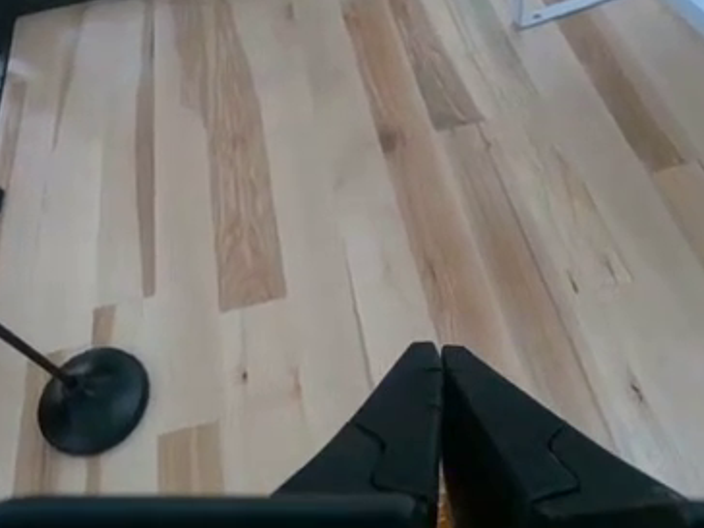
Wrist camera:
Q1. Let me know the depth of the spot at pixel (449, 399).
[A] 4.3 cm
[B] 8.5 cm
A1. B

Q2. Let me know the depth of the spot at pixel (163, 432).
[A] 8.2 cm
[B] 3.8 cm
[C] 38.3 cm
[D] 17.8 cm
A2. C

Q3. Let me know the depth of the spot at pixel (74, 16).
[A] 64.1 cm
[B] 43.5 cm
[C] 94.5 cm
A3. A

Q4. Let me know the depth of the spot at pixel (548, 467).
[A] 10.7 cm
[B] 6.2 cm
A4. B

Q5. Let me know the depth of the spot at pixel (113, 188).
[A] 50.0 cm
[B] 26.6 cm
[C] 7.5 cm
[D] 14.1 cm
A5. A

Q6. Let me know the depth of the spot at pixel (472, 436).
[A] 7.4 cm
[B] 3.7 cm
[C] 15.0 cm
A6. A

